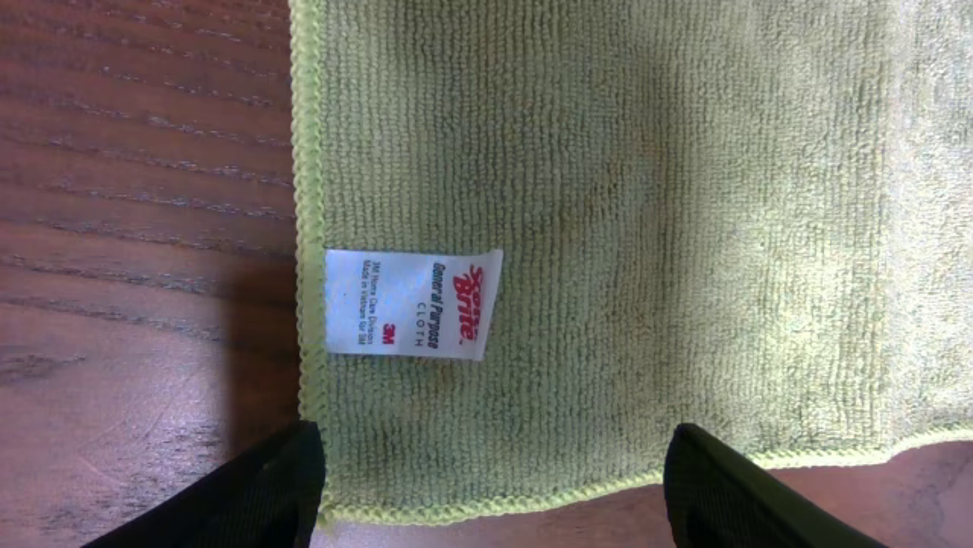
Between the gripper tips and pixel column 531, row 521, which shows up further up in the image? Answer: The gripper tips
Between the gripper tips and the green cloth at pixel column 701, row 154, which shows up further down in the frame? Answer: The gripper tips
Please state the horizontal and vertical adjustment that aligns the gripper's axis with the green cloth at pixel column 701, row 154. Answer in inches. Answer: right: 2.0, then up: 1.8
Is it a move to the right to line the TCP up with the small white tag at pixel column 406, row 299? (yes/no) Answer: No
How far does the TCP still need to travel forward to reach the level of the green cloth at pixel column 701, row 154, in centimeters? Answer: 4.6
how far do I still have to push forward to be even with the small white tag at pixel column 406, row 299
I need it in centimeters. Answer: 1.6
